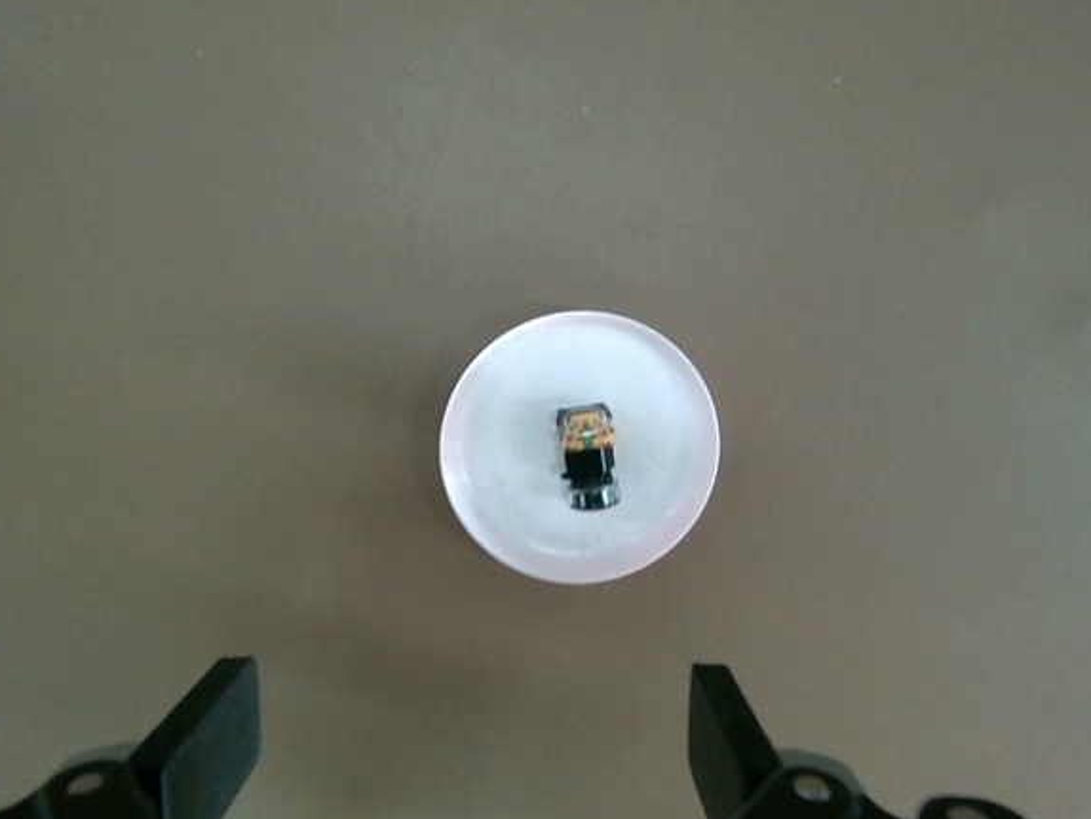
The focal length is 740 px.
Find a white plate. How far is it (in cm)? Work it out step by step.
Position in the image: (555, 361)
Endpoints: (440, 447), (719, 447)
Span in pixels = 719 - 440 = 279 px
Real span ~ 18.3 cm
Distance from the camera = focal length * real span / span in pixels = 740 * 18.3 / 279 = 48.5 cm
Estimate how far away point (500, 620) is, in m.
0.525
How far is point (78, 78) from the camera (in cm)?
45.0
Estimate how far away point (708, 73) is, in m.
0.455
